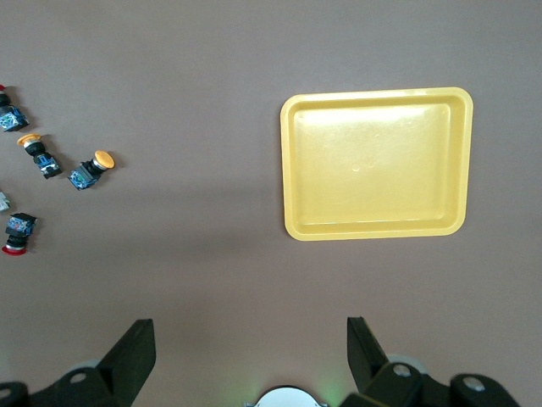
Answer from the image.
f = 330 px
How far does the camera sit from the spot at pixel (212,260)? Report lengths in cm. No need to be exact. Approx. 66 centimetres.
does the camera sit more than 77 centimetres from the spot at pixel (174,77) No.
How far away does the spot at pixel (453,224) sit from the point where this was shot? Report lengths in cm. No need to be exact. Approx. 60 centimetres.
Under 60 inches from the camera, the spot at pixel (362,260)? Yes.
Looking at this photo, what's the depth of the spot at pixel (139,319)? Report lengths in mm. Approx. 691 millimetres.
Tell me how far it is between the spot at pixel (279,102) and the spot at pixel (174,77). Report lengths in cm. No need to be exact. Approx. 20 centimetres.
